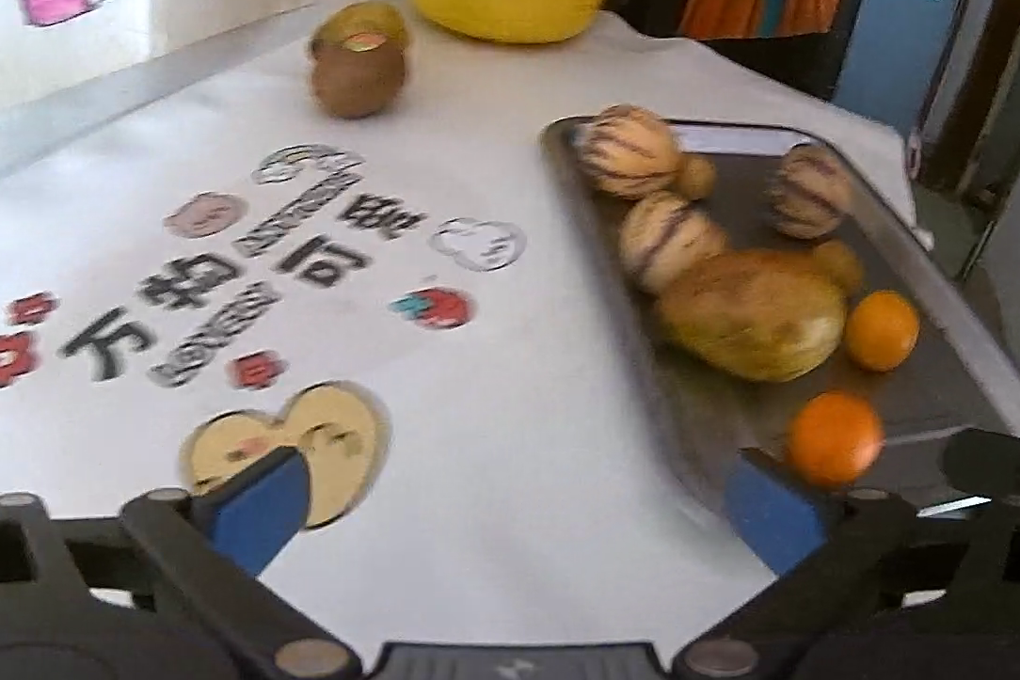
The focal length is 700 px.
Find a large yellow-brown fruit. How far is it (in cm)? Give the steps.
Position in the image: (763, 315)
Edges: (751, 250), (751, 379)
Apparent size = 379 - 250 = 129 px
Actual size ≈ 4.9 cm
Distance = focal length * actual size / apparent size = 700 * 4.9 / 129 = 26.6 cm
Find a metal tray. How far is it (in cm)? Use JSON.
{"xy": [957, 383], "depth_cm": 27.9}
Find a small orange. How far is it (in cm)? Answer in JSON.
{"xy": [836, 434], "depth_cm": 22.0}
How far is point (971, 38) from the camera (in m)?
1.920
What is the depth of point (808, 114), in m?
0.557
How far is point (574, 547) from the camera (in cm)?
20.2
